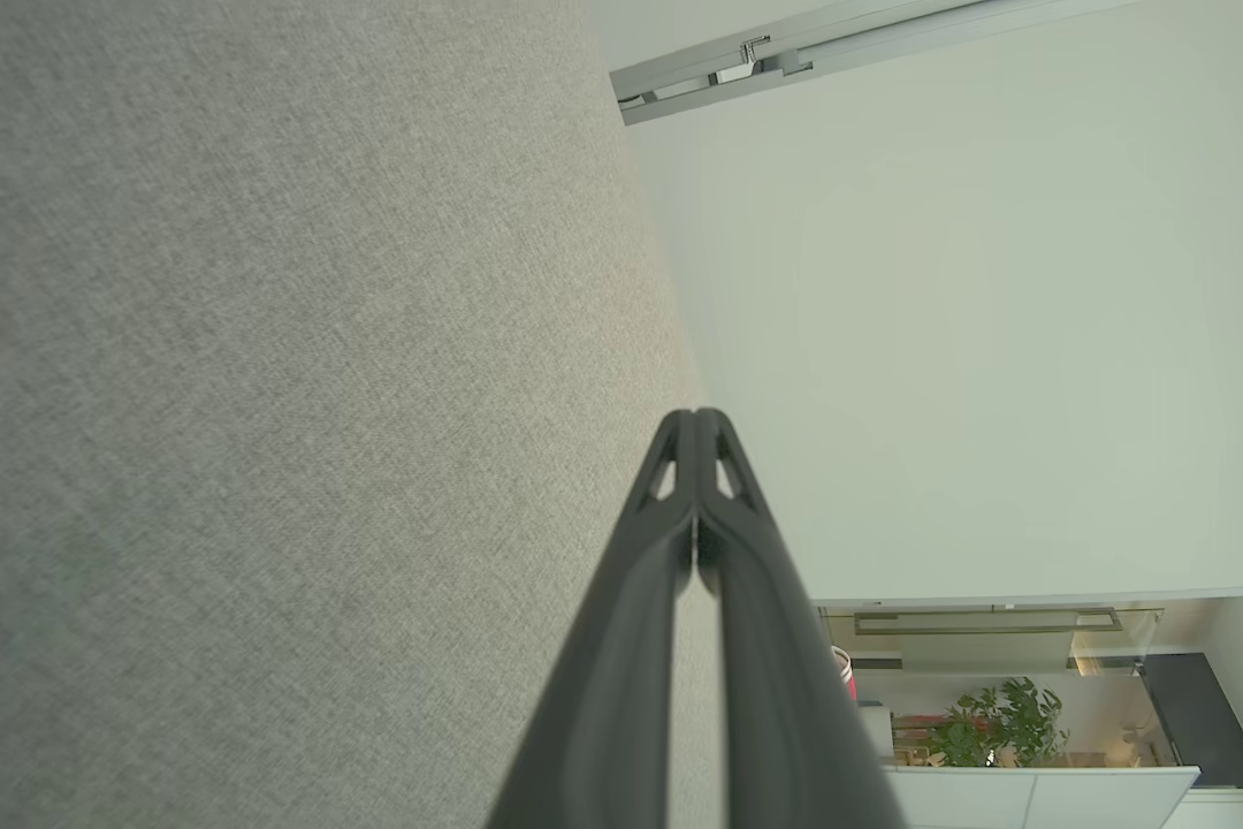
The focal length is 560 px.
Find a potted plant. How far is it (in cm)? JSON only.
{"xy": [997, 720], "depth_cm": 341.4}
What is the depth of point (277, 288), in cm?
14.0
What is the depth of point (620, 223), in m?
0.342
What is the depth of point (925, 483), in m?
0.895
